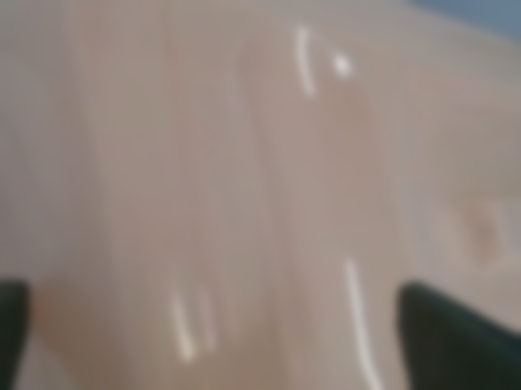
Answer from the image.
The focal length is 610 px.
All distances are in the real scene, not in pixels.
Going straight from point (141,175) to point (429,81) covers 0.16 meters.
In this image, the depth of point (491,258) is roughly 0.27 meters.
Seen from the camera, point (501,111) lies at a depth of 0.30 meters.
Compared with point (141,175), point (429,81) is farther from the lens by 0.11 meters.
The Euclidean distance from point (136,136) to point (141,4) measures 0.05 meters.
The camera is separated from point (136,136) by 0.17 meters.
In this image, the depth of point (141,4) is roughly 0.18 meters.
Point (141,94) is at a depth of 0.17 meters.
